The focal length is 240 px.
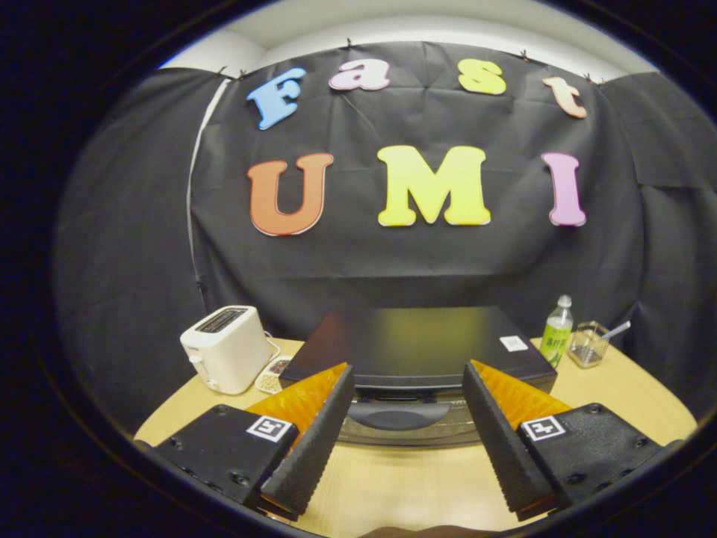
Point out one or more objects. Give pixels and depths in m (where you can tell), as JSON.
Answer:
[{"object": "small dish", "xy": [272, 377], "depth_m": 0.474}, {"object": "door handle", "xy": [397, 415], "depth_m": 0.174}, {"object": "bench", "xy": [405, 486]}]

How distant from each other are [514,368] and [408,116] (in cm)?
84.7

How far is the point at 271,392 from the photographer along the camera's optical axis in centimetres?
42.3

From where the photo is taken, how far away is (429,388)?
210 millimetres

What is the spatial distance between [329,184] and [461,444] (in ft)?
2.622

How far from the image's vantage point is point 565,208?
1.816 ft

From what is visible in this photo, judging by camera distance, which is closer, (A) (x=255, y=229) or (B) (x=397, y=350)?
(B) (x=397, y=350)

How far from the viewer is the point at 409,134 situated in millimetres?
667

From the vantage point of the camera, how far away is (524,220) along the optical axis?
0.599 m

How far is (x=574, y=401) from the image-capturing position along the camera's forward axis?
25.3 cm

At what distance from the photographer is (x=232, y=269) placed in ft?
2.554

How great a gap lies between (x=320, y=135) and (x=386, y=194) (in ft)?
1.141

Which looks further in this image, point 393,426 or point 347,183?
point 347,183

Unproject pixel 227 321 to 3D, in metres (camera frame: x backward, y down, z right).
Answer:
(-0.480, 0.126, -0.300)

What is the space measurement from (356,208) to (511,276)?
1.707 feet

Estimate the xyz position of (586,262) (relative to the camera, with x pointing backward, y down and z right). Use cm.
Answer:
(-55.6, -3.7, 75.5)

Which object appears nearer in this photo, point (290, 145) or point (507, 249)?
point (507, 249)

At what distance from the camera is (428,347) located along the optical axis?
0.285m
